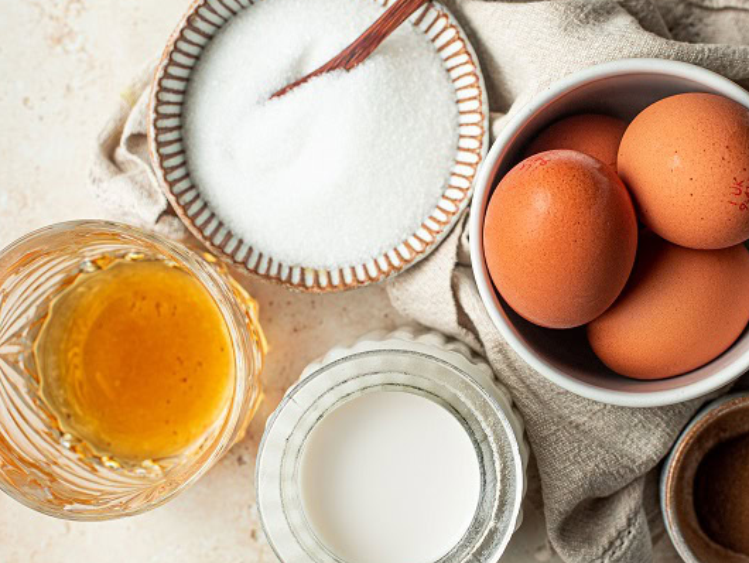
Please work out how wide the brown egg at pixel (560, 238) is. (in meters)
0.043 m wide.

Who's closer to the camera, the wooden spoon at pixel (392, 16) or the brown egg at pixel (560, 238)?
Pretty sure it's the brown egg.

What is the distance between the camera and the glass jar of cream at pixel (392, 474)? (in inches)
Maybe 16.8 in.

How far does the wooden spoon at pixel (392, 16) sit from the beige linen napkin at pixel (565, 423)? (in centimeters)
About 15.3 cm apart.

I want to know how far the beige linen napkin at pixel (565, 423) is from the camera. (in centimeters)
Maybe 43.2 cm.

